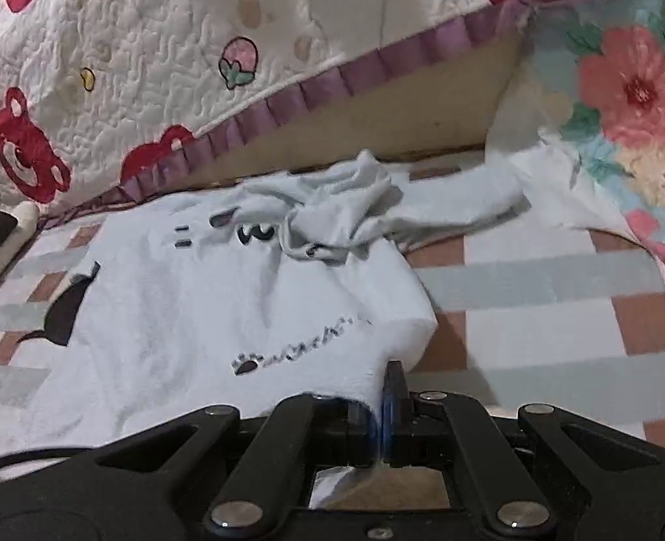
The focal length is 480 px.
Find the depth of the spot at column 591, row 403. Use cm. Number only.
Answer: 32.5
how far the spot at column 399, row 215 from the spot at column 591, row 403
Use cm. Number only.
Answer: 32.3
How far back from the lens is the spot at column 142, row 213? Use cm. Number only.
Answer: 74.6
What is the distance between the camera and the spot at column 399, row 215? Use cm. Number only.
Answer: 57.1
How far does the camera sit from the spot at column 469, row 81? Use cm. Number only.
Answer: 59.6
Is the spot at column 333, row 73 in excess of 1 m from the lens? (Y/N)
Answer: N
